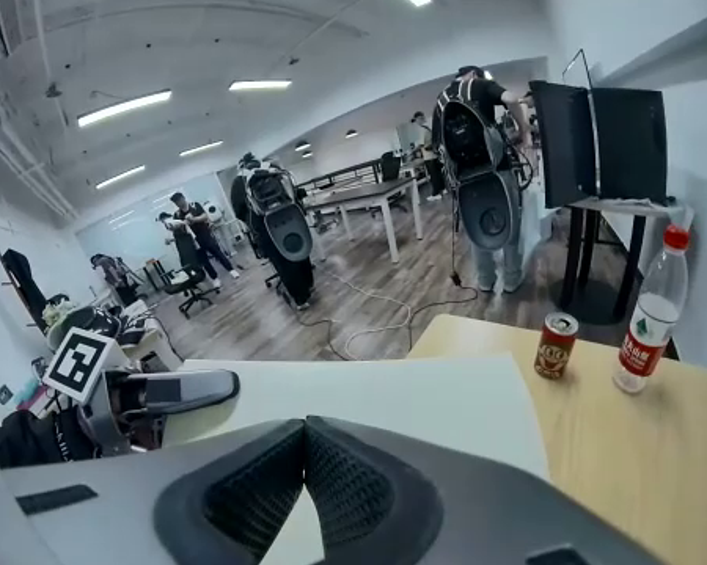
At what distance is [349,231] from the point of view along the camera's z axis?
12.143ft

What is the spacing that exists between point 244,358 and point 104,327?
1.17 metres

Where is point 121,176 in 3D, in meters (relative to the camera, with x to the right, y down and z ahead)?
(-4.787, -2.422, 3.381)

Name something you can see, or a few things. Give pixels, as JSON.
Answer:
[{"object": "thin folder", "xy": [437, 397]}]

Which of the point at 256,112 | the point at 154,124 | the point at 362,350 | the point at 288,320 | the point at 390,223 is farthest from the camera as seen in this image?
the point at 256,112

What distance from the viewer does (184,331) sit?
2346 millimetres

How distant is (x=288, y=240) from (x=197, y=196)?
438.4 cm

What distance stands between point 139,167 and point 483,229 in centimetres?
620.0

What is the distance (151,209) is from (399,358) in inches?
231.42

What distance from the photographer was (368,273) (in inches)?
97.91

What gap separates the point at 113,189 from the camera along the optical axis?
3491 millimetres

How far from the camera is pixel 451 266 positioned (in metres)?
2.21

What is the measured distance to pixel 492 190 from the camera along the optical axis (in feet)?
4.16

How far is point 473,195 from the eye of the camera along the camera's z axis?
135.2cm

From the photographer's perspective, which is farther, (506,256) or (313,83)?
(313,83)

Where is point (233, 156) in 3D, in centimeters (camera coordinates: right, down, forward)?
(-274.5, -309.6, 485.3)

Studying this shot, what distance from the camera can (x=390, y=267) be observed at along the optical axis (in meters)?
2.49

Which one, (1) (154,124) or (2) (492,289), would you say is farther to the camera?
(1) (154,124)
